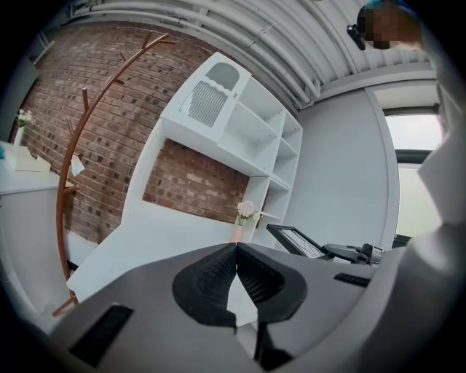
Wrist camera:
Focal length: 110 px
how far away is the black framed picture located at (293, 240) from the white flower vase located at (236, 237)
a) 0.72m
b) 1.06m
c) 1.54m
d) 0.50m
d
